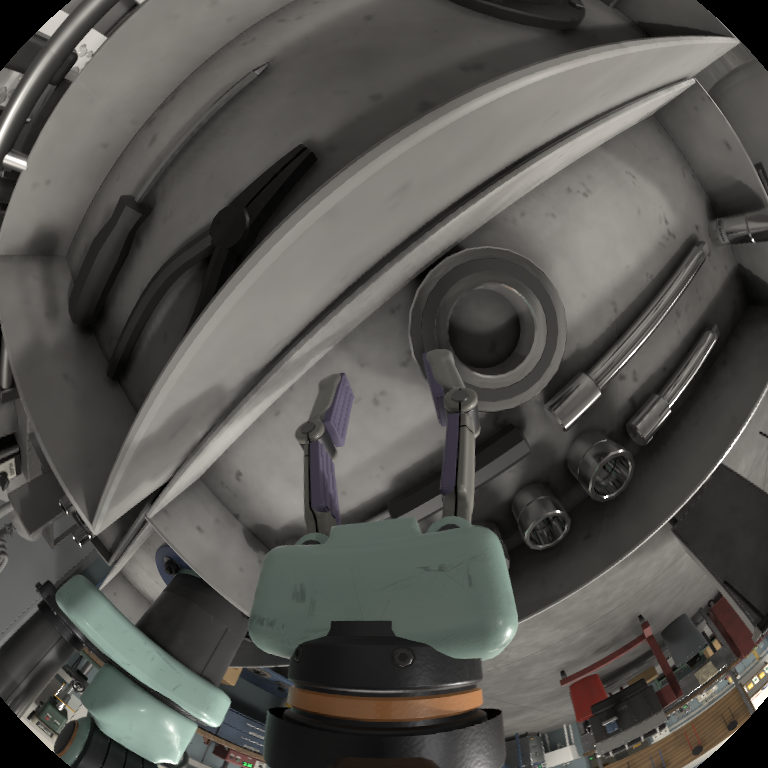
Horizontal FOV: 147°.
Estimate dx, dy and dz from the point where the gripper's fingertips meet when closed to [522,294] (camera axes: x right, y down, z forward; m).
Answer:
(0.071, -0.051, 0.011)

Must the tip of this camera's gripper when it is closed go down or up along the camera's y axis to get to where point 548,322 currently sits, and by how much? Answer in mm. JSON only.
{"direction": "up", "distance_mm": 37}

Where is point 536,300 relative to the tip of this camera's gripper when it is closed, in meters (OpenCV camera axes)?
(0.080, -0.049, 0.011)

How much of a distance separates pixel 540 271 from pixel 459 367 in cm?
6.9

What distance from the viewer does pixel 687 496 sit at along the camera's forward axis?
11.0cm

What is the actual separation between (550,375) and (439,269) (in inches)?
3.30

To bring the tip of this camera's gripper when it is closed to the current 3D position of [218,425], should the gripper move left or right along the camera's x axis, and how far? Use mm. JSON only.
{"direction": "left", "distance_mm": 79}

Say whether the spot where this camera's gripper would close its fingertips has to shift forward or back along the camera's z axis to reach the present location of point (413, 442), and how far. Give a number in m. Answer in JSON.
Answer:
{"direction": "forward", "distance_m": 0.062}

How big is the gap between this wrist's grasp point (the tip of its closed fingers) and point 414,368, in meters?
0.056

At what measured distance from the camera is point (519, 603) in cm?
15.3

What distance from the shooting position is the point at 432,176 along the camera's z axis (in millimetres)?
61

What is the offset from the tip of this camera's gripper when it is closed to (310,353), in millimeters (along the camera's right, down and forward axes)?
(-35, -18, 4)

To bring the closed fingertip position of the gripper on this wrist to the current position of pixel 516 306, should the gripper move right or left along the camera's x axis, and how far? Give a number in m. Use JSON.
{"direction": "right", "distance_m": 0.077}

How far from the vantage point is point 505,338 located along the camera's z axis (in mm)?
171

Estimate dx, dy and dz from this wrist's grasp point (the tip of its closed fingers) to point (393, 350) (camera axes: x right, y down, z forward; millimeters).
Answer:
(4, -25, 50)

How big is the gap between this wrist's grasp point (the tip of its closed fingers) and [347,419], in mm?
21

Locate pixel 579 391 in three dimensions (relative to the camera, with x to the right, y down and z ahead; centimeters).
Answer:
(11.8, 0.5, 15.4)

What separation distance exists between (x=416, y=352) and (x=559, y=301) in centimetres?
8.5

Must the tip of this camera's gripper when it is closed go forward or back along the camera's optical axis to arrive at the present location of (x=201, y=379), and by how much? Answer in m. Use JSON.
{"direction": "back", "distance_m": 0.060}

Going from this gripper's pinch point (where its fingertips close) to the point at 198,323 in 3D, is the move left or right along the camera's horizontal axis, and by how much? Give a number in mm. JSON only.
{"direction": "left", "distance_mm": 39}
